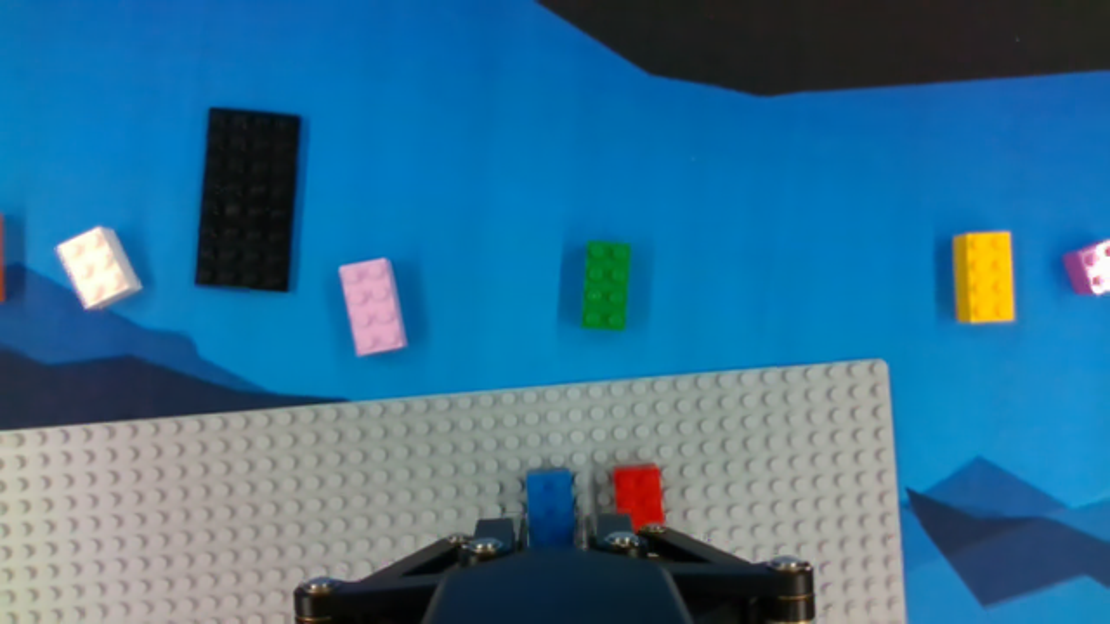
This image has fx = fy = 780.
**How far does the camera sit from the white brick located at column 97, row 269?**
27.1 centimetres

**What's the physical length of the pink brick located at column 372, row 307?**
3.2 centimetres

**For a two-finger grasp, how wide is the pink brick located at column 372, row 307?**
1.9 centimetres

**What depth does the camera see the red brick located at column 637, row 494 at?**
27.6 centimetres

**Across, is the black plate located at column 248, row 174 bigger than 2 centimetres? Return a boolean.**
true

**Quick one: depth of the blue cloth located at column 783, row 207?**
28.7 centimetres

